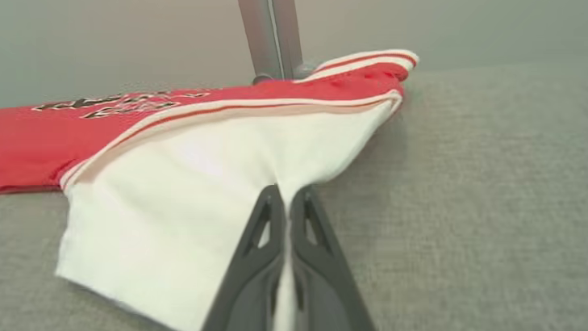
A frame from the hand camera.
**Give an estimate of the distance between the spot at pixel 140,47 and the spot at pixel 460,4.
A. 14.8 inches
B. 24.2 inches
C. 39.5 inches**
A

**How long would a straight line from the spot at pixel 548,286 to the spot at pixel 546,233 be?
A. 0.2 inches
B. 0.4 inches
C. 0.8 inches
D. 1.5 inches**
C

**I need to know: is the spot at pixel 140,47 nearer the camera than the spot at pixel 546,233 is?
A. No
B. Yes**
A

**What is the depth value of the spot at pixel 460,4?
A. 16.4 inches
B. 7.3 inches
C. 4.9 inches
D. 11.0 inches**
A

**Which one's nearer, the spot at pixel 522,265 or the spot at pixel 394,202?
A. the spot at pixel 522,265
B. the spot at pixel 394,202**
A

